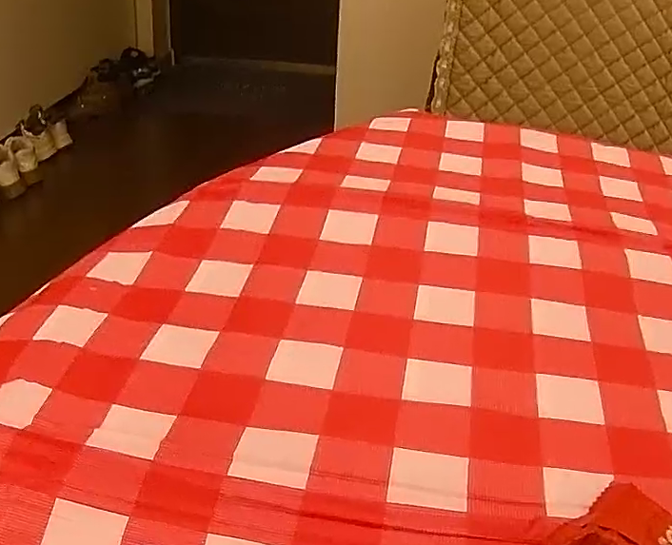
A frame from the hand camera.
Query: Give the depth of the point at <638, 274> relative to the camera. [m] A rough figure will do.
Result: 0.36
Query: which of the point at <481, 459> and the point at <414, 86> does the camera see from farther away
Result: point at <414, 86>
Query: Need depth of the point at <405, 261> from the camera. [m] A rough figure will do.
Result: 0.36
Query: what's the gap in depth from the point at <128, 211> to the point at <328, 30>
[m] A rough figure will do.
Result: 0.87
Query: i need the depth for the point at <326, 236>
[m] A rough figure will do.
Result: 0.38
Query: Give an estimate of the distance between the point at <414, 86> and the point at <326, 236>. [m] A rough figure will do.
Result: 1.02
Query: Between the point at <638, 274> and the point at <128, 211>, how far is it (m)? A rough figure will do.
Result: 1.80
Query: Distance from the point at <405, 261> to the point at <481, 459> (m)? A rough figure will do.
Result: 0.14
